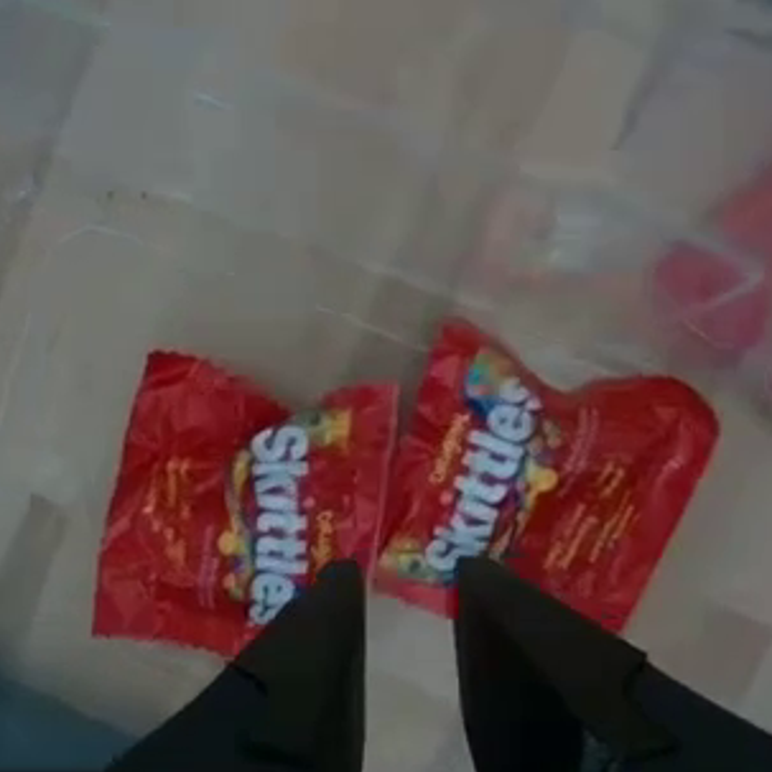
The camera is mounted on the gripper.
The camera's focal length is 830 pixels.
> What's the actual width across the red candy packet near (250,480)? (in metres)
0.069 m.
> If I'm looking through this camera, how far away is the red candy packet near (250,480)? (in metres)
0.205 m.
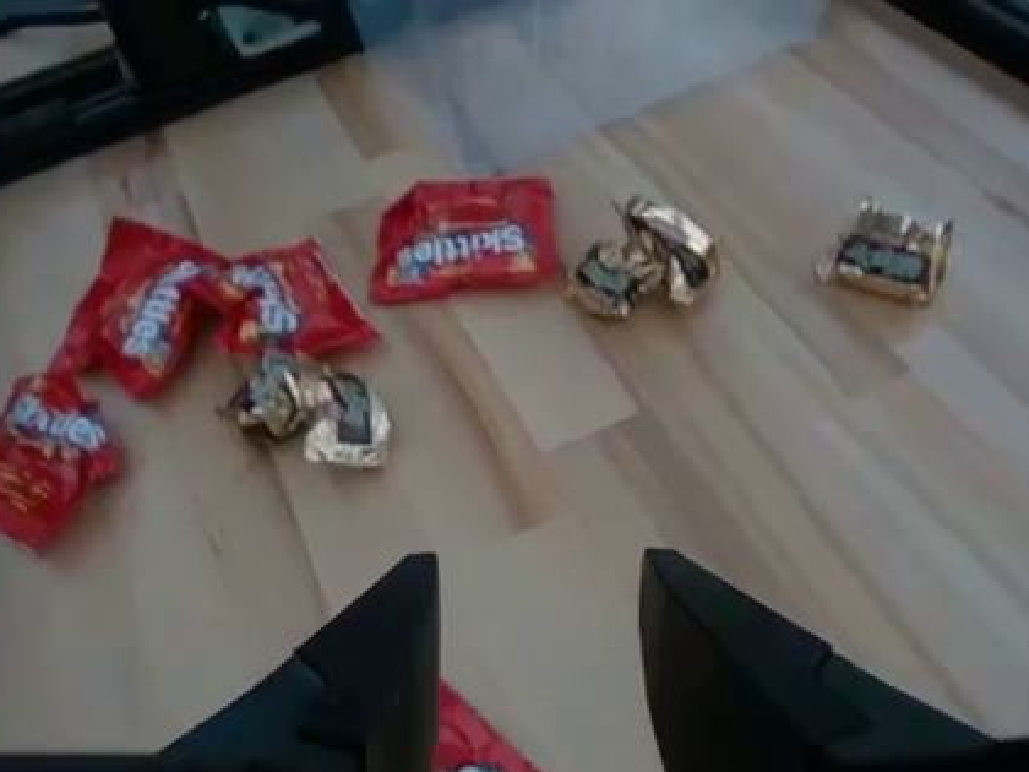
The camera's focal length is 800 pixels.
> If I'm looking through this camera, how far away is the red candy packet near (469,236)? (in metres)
0.354 m.
